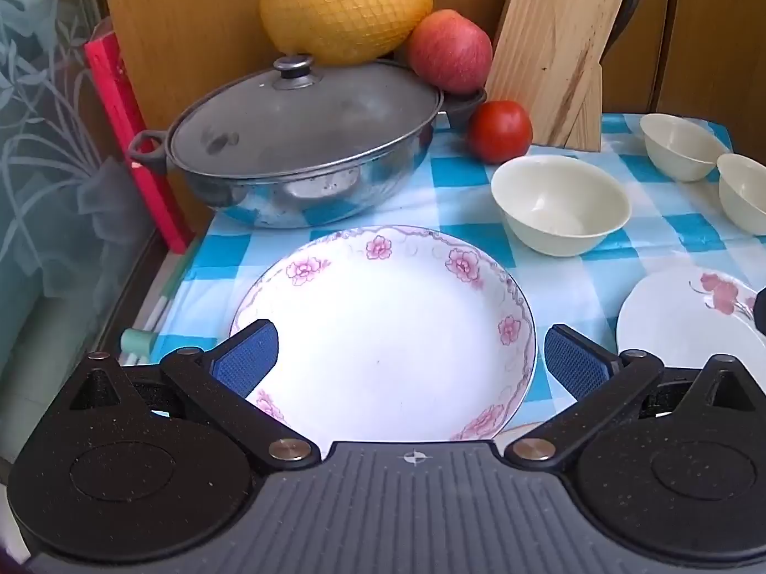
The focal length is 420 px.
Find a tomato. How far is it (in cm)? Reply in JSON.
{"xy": [498, 130], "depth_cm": 39.4}
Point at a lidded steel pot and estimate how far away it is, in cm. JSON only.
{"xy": [299, 145], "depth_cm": 29.2}
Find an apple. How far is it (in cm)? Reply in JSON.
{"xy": [448, 50], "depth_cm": 34.3}
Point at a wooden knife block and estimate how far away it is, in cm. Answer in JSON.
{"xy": [553, 55], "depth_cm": 38.8}
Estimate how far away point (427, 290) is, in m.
0.285
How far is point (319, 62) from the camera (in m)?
0.362
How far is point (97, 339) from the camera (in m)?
0.563
